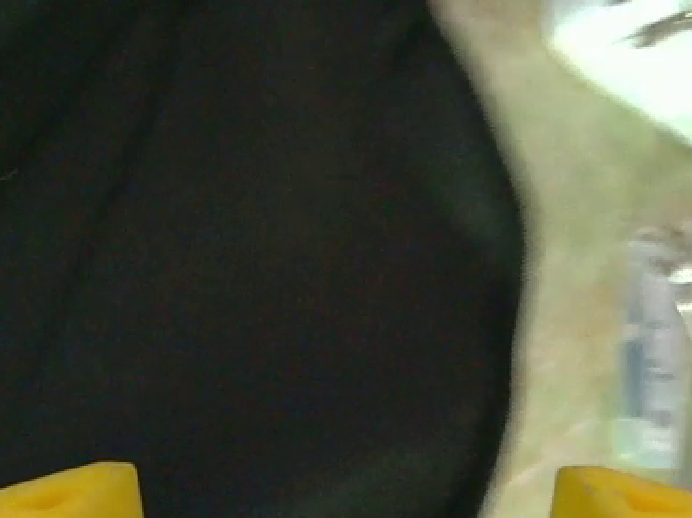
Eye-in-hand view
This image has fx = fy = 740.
**Depth of the spot at 208,195 from the viewer (cm)?**
23.0 centimetres

**How far does the spot at 311,290 lie from the point of view of this shot (cm)?**
24.2 centimetres

**What depth would a depth sensor at the camera report for the spot at 137,103 (cm)?**
22.1 centimetres

**Is the spot at 193,259 in front of the spot at 646,446, as seen from the camera?**
yes

